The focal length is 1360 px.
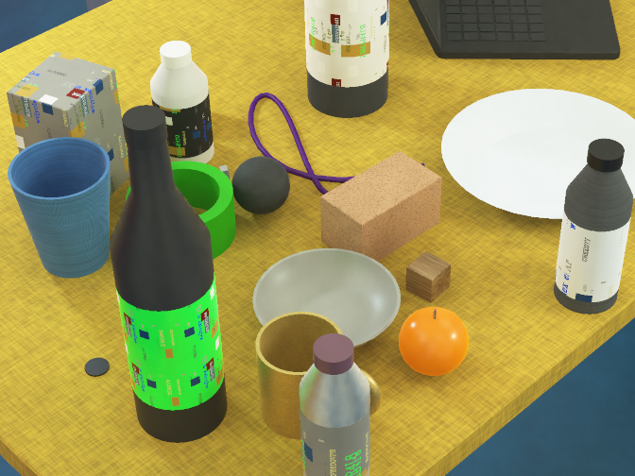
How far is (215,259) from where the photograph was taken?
1.283 m

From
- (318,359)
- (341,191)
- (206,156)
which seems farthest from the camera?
(206,156)

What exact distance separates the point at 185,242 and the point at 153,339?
0.091m

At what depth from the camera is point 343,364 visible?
984mm

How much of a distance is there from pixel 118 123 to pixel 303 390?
1.418 ft

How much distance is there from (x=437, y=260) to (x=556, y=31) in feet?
1.434

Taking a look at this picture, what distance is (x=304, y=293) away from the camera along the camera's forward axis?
1.238 meters

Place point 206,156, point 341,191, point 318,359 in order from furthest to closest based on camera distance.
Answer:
point 206,156 → point 341,191 → point 318,359

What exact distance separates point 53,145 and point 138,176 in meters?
0.320

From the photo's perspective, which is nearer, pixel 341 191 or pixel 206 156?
pixel 341 191

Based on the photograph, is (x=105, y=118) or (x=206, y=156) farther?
(x=206, y=156)

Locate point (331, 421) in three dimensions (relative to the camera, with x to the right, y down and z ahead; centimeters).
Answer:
(1.0, 13.6, 100.5)

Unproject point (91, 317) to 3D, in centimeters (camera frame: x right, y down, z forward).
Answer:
(-20.4, 7.2, 122.7)

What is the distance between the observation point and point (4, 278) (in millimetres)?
1270

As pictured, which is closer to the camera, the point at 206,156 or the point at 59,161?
the point at 59,161

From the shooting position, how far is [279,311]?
1.217 metres

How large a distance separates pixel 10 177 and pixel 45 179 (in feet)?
0.198

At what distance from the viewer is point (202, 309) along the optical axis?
40.69 inches

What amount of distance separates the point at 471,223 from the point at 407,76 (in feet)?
0.843

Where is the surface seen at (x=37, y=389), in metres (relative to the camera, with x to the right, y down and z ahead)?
(-0.239, 0.130, 1.162)

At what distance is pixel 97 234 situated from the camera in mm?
1244

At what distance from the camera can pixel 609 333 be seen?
1225 mm

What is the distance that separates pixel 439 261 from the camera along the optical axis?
1.230 meters
